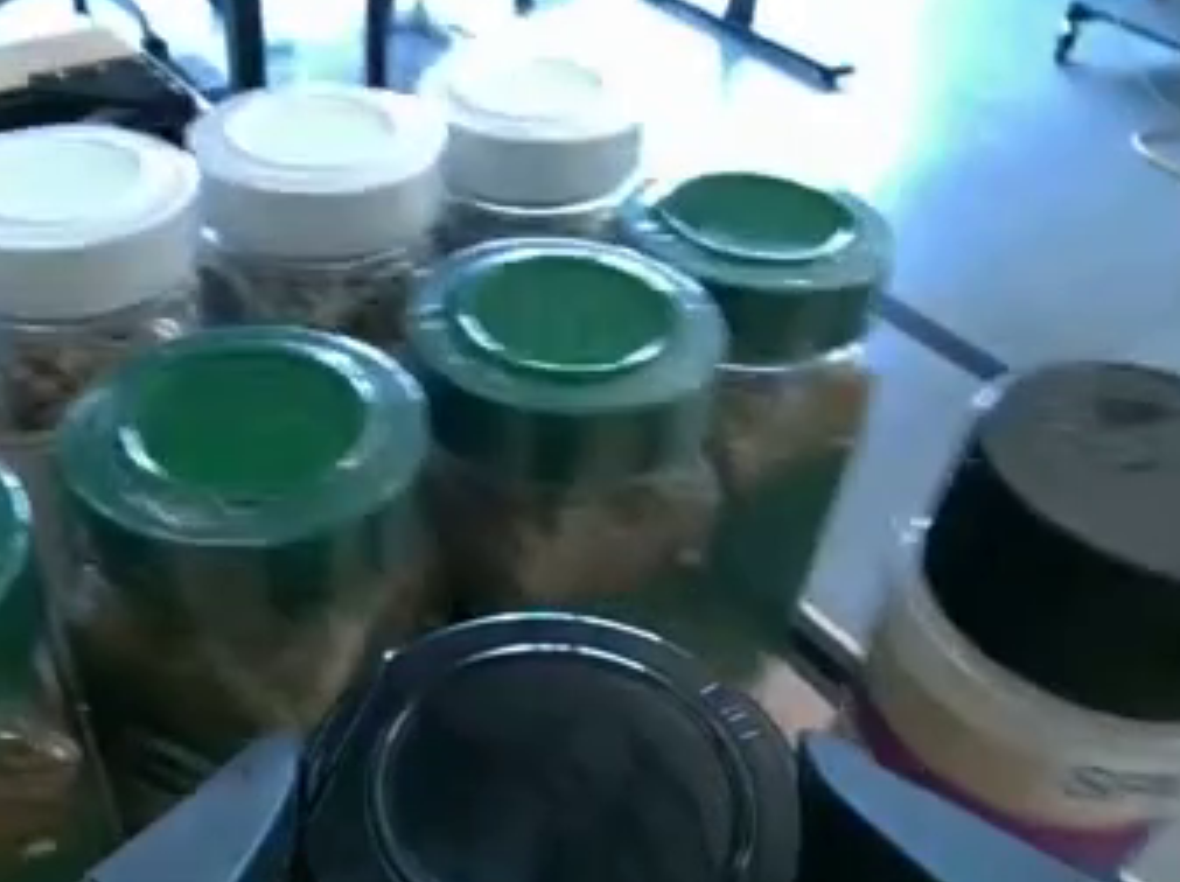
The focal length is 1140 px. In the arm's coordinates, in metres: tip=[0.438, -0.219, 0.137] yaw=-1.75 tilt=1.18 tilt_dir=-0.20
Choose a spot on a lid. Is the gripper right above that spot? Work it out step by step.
Lid: at (551, 656)
Where the gripper would land: (551, 786)
Gap right in the picture ~ -0.002 m
Gap up in the picture ~ 0.004 m
Picture right, in the arm's axes = (cos(yaw), sin(yaw)) = (cos(-1.75), sin(-1.75)) = (-0.178, -0.984)
Picture up, in the arm's axes = (-sin(yaw), cos(yaw)) = (0.984, -0.178)
Move = gap right * picture right + gap up * picture up = -0.002 * (-0.178, -0.984) + 0.004 * (0.984, -0.178) = (0.004, 0.001) m
Goal = tip + move = (0.438, -0.219) + (0.004, 0.001) = (0.442, -0.218) m
Length of the move = sqrt(0.004**2 + 0.001**2) = 0.004 m
Lined up (within 0.02 m)? 0.004 < 0.02, so yes
